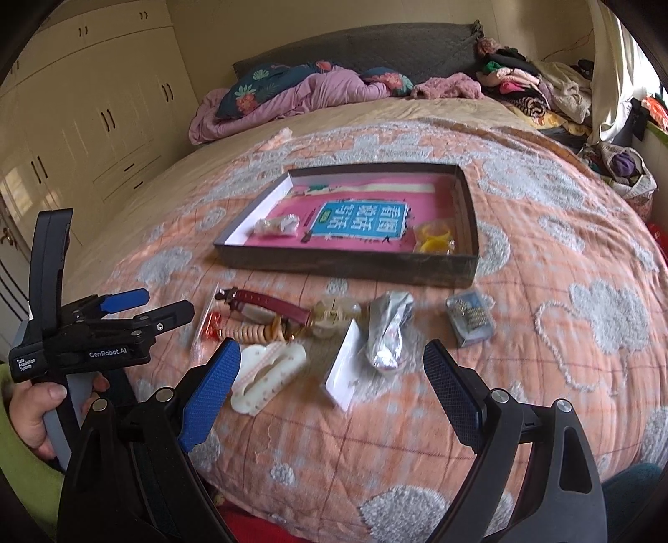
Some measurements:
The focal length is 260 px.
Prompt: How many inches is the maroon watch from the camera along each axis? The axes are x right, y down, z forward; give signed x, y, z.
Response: -2.2, 1.0, 8.8

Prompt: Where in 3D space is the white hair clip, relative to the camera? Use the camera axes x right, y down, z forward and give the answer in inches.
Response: -2.0, 3.0, 7.4

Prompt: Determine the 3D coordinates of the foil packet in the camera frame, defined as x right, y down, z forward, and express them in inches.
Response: 1.7, 1.7, 7.5

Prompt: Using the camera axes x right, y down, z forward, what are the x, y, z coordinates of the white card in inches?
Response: 0.4, 2.6, 6.9

